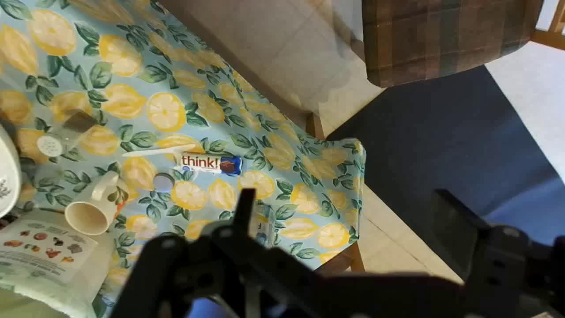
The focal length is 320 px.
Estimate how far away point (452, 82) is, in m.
1.322
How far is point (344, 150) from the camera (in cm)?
101.9
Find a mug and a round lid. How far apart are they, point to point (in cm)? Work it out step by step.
Mug: at (91, 211), depth ~ 65.0 cm
Round lid: at (50, 145), depth ~ 55.1 cm
Gap across the image ~ 12.9 cm
Depth gap = 65.0 - 55.1 = 9.9 cm
Distance = sqrt(gap across the image**2 + depth gap**2) = sqrt(12.9**2 + 9.9**2) = 16.3 cm
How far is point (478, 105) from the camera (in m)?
1.366
